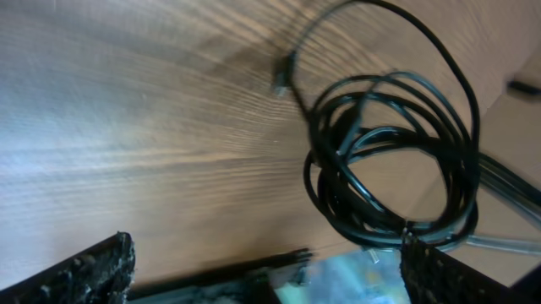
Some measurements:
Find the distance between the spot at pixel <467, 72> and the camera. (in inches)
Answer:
19.8 inches
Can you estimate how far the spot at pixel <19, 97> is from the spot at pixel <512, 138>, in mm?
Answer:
866 millimeters
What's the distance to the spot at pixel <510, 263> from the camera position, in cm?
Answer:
63.0 centimeters
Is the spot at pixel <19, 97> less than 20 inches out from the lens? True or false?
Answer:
true
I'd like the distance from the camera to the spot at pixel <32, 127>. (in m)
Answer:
0.192 meters
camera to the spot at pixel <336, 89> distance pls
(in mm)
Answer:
340 millimeters
